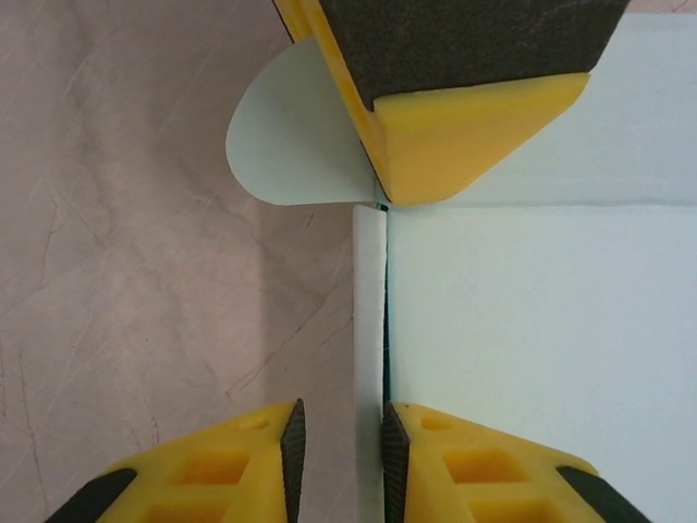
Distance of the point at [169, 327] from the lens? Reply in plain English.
Estimated at 5.2 inches.

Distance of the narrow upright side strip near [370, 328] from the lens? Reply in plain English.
Estimated at 3.8 inches.

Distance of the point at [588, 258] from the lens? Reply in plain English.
Estimated at 4.3 inches.

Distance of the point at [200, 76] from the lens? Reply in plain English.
Estimated at 5.6 inches.

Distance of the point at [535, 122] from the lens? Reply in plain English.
Estimated at 2.6 inches.

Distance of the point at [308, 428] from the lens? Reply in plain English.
Estimated at 5.2 inches.

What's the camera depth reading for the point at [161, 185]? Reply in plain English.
It's roughly 5.4 inches from the lens.

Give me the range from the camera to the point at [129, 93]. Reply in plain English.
5.5 inches from the camera.

